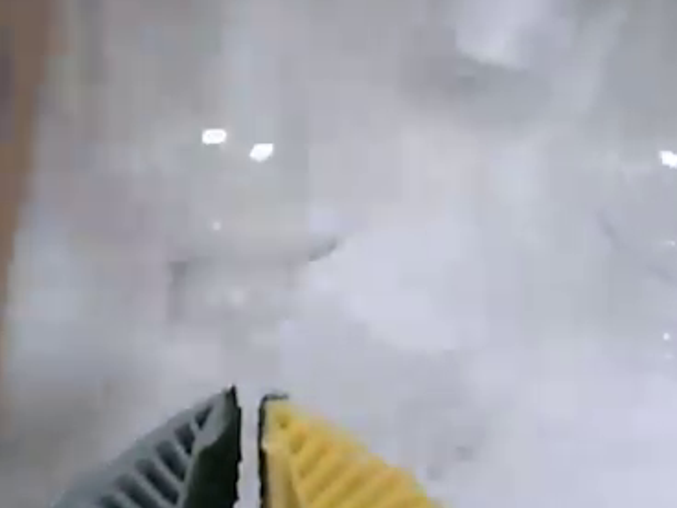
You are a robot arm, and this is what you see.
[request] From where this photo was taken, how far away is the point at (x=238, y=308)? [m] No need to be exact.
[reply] 0.16
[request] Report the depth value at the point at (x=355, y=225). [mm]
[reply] 153
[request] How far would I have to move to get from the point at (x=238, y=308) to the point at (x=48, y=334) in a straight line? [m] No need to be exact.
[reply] 0.04
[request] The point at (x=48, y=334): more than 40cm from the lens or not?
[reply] No.
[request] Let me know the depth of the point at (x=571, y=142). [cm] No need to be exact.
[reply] 15
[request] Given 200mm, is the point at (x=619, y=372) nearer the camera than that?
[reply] Yes.
